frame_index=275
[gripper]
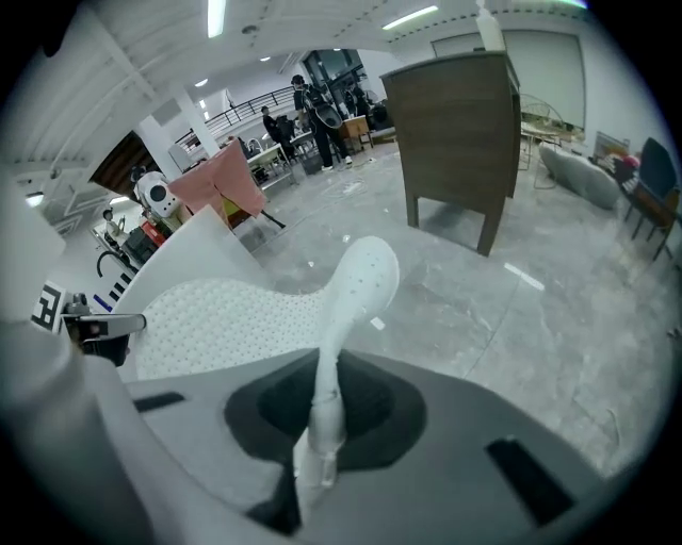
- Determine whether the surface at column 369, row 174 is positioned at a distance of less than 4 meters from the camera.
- yes
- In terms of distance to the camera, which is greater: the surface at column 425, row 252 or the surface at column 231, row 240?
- The surface at column 231, row 240, it's more distant.
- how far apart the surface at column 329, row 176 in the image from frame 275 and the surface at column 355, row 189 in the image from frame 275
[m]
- Close to 0.996 meters.
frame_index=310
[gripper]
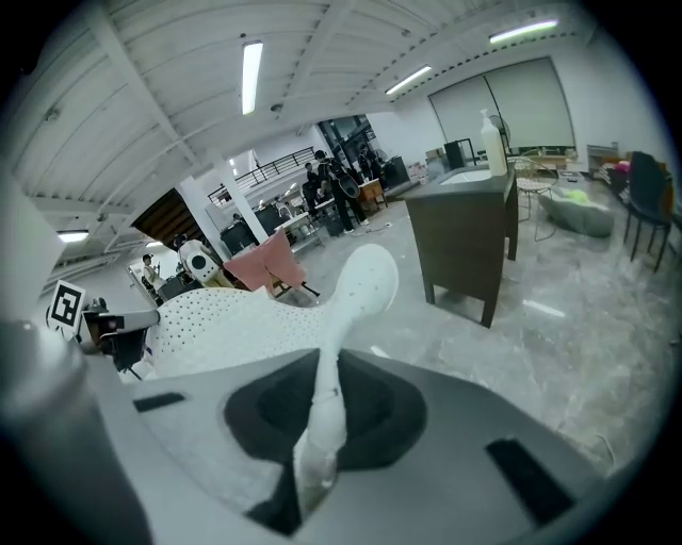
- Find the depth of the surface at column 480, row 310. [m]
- 0.775 meters from the camera.
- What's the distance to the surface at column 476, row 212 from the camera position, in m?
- Roughly 0.478 meters.
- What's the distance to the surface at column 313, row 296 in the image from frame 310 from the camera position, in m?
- About 1.838 meters.
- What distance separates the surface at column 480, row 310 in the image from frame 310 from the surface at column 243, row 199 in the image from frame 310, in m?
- roughly 3.459 meters
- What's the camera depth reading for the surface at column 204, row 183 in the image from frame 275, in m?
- It's 0.848 meters away.
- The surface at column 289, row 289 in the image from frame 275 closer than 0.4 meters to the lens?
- no
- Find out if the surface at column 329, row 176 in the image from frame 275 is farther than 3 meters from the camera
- no
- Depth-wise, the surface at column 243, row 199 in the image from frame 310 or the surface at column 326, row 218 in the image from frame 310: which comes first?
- I'd say the surface at column 243, row 199 in the image from frame 310.
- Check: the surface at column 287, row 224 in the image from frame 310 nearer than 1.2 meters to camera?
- no
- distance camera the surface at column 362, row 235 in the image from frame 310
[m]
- About 2.791 meters from the camera.
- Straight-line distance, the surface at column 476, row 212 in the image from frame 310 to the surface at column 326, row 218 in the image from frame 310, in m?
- Straight line: 3.283 meters.
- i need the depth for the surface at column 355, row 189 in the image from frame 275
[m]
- The camera is 1.511 meters from the surface at column 355, row 189 in the image from frame 275.
